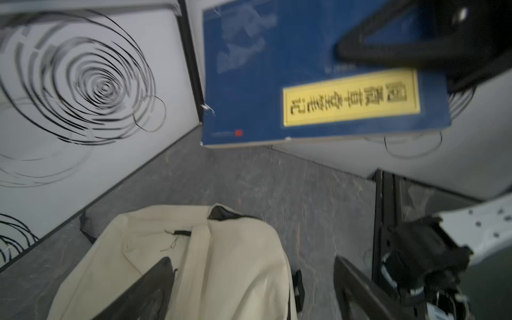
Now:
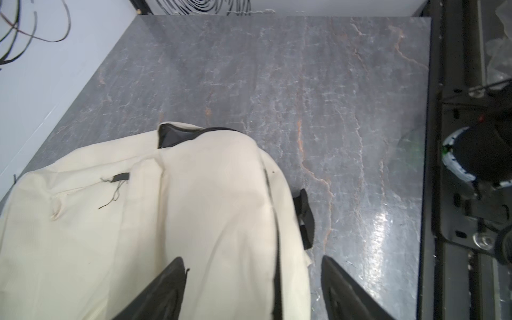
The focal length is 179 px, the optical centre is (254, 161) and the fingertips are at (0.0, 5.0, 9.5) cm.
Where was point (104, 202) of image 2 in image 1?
[164, 247]
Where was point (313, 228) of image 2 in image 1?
[303, 299]
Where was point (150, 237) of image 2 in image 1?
[199, 277]
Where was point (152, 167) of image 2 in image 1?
[206, 231]
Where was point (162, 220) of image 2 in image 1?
[207, 268]
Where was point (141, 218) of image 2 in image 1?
[196, 263]
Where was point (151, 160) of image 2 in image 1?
[206, 226]
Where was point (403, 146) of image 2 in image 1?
[360, 256]
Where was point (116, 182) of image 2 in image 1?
[175, 234]
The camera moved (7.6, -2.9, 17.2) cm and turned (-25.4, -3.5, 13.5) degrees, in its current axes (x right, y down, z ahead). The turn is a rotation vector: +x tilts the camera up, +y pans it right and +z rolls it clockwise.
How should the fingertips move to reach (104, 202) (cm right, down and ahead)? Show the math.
Same point in image 1: (164, 247)
Lens distortion: small
Corrected for the turn = (164, 247) rotated by (25.4, 3.5, -13.5) degrees = (197, 176)
Parallax in x = 197 - 104 = 93 px
Pixels from centre = 197 - 254 = -57 px
Depth = (focal length * move right - pixels from centre * move ahead) / parallax = (179 * 7.6 - (-57) * 17.2) / 93 = (1360.4 - (-980.4)) / 93 = 2340.8 / 93 = 25.2 cm
Right of the camera ~ -21.2 cm
Down from the camera ~ 5.3 cm
Offset = (right, down, depth) - fingertips = (-21.2, 5.3, 25.2) - (0.0, 5.0, 9.5) = (-21.2, 0.3, 15.7) cm
Would closing now pinch that exact spot? no
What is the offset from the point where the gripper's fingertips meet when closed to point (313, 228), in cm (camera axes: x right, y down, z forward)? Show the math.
Same point in image 1: (303, 299)
Lens distortion: small, but non-square pixels can throw off triangulation
Estimated depth ~ 20.3 cm
Right of the camera ~ 6.7 cm
Down from the camera ~ 7.1 cm
Offset = (right, down, depth) - fingertips = (6.7, 7.1, 20.3) - (0.0, 5.0, 9.5) = (6.7, 2.1, 10.8) cm
Would closing now pinch that exact spot? no
